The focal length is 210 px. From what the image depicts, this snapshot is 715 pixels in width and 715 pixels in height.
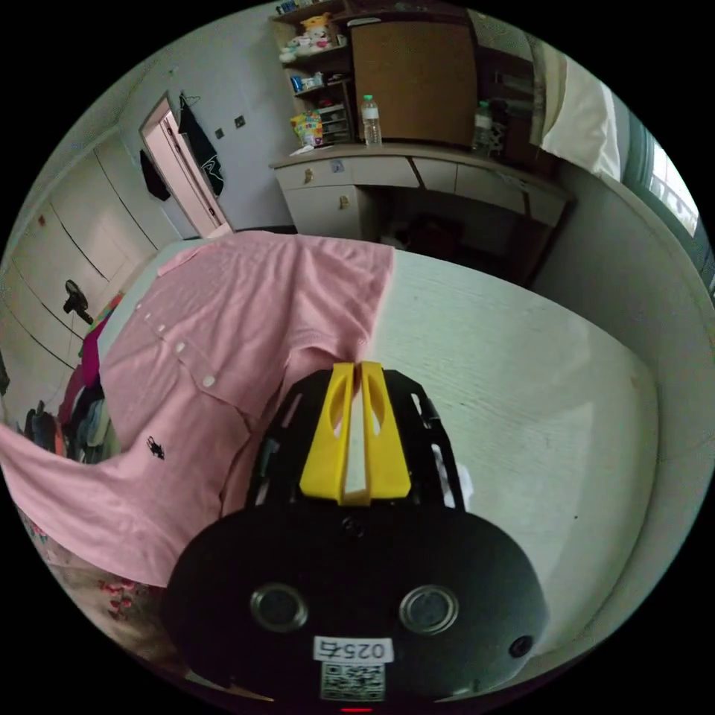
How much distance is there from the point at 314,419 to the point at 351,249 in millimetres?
258

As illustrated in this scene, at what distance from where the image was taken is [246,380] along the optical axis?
0.651 ft

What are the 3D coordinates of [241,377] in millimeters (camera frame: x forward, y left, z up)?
(200, 121, -13)

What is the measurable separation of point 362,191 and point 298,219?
42.6 cm

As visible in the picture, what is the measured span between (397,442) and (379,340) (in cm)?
14.5

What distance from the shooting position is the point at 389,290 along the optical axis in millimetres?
237

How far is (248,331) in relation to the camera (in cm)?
22.8

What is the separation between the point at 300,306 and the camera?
0.22 metres

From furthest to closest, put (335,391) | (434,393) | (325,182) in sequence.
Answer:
(325,182) → (434,393) → (335,391)

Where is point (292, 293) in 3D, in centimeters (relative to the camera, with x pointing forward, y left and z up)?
(24.0, 7.9, 8.7)

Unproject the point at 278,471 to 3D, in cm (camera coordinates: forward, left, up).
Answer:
(6.2, 2.7, -3.6)

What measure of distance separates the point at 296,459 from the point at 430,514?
0.05 metres

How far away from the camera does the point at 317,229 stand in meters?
1.08

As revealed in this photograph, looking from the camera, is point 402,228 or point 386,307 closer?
point 386,307

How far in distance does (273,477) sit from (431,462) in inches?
2.14

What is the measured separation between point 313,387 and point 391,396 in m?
0.04

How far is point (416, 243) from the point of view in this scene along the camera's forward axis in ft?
4.16

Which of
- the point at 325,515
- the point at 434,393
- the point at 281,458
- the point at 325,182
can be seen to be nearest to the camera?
the point at 325,515

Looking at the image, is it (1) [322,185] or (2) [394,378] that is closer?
(2) [394,378]

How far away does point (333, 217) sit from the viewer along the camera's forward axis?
3.205 feet

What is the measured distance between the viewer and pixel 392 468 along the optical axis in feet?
0.21

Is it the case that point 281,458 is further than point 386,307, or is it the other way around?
point 386,307

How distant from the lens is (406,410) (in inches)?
3.39
